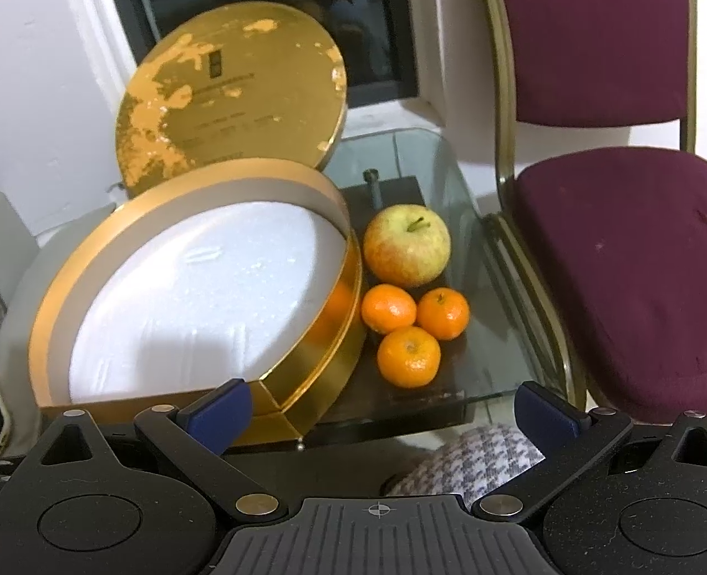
(1) Work out how far pixel x=372, y=183 is from the camera's viewpoint.
Solution: 57.6 cm
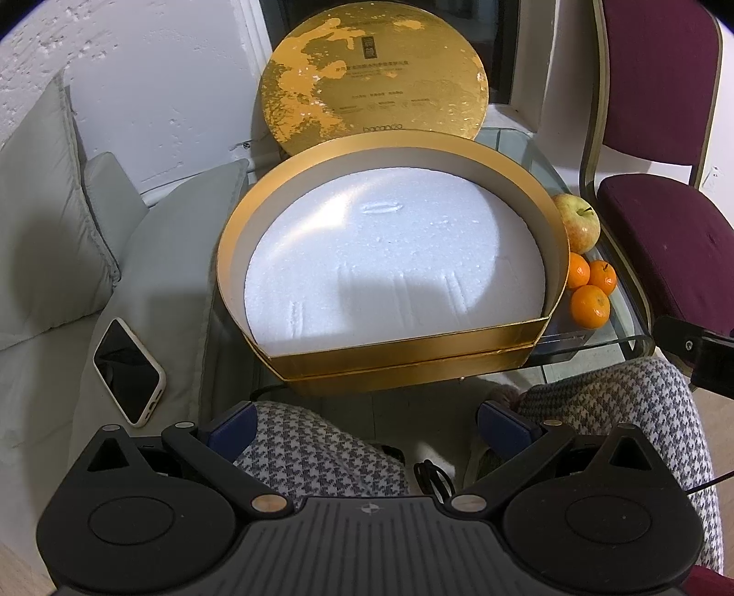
(2) Work out how far pixel x=461, y=122 is from the camera's viewpoint.
Solution: 45.5 cm
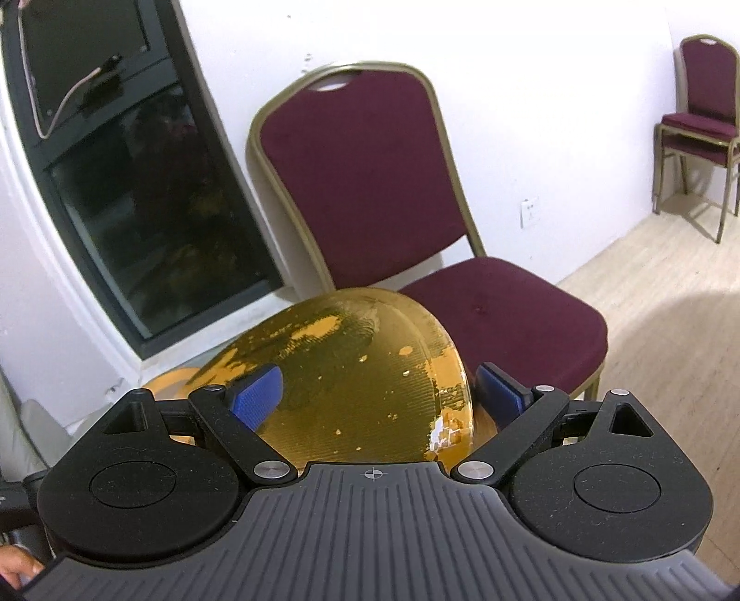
(3) Work out how far pixel x=576, y=381 is from the camera's viewpoint.
Solution: 45.9 cm
